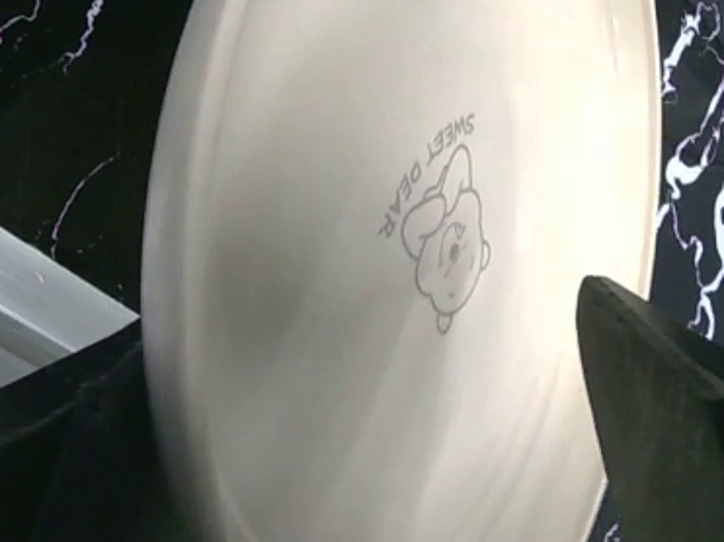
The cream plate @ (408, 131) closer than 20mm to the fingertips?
No
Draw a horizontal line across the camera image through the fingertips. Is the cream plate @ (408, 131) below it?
No
